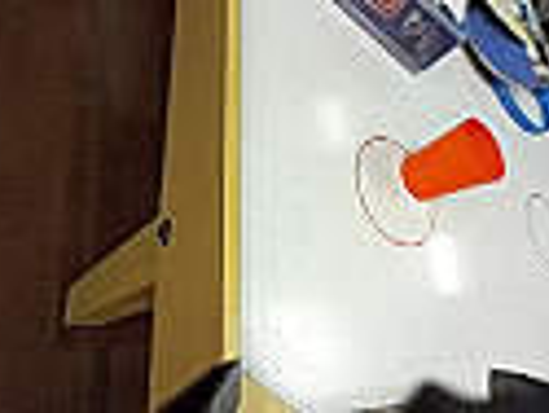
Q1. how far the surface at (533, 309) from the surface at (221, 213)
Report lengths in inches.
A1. 18.1 in

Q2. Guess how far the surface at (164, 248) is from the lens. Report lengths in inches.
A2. 15.1 in

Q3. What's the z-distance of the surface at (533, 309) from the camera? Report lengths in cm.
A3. 50.7 cm

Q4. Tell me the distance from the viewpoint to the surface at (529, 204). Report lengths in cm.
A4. 59.6 cm

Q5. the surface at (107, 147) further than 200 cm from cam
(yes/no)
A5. no

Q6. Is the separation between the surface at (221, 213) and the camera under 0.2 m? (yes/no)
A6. no

